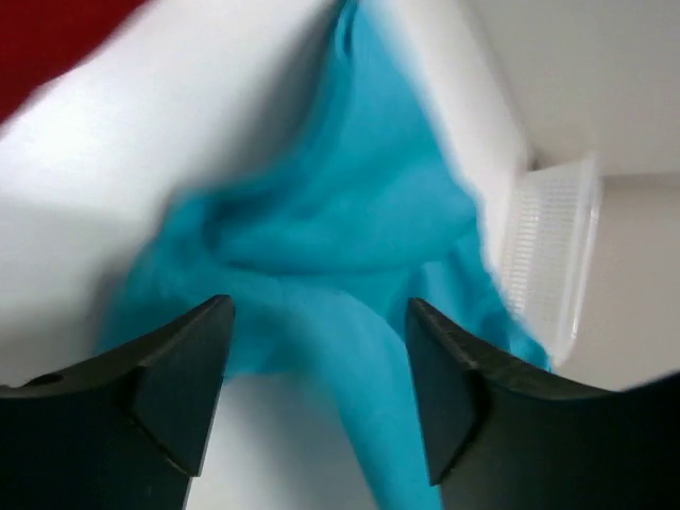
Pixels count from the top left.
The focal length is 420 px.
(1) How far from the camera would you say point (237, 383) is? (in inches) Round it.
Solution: around 9 inches
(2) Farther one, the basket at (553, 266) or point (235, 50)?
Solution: the basket at (553, 266)
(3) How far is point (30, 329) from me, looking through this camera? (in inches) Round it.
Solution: around 6 inches
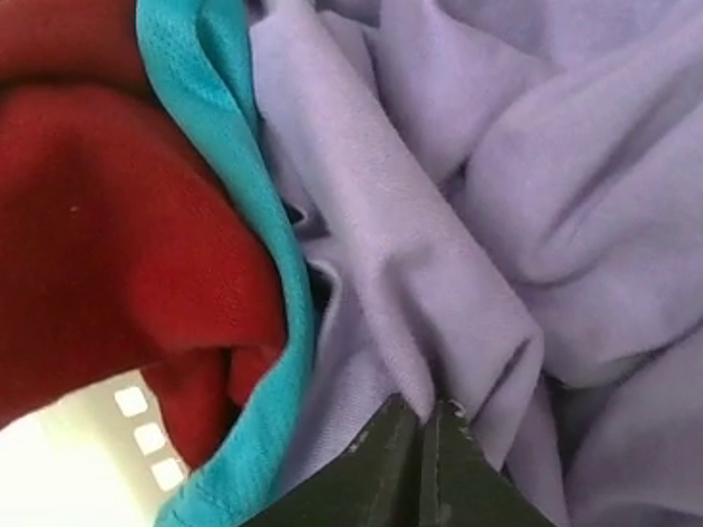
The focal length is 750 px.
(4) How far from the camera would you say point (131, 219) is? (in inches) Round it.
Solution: around 6 inches
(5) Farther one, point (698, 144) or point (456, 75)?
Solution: point (456, 75)
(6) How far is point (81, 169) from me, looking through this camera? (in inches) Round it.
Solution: around 5 inches
